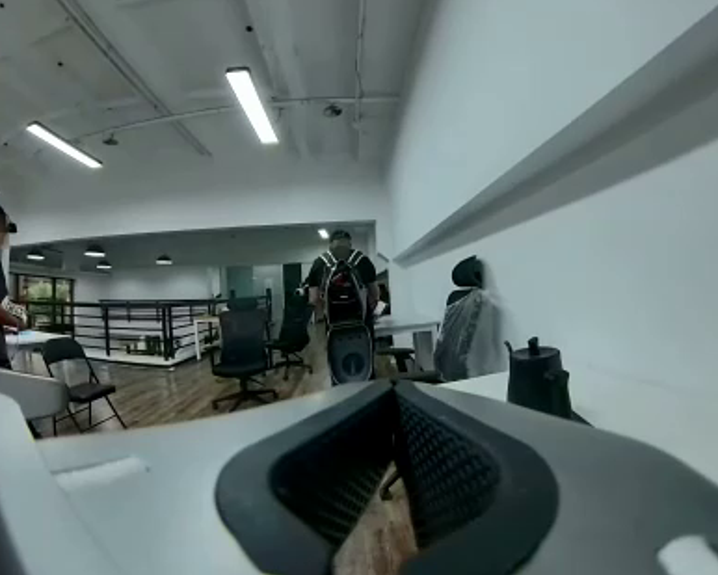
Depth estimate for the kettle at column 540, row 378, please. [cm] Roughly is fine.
~47 centimetres

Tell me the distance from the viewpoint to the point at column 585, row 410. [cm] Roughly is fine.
~54 centimetres

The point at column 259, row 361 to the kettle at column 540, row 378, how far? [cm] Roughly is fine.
~289 centimetres

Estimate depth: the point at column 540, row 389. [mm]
~470 millimetres

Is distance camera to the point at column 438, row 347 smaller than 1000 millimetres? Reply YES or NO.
NO

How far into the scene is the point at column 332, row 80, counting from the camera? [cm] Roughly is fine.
~258 centimetres

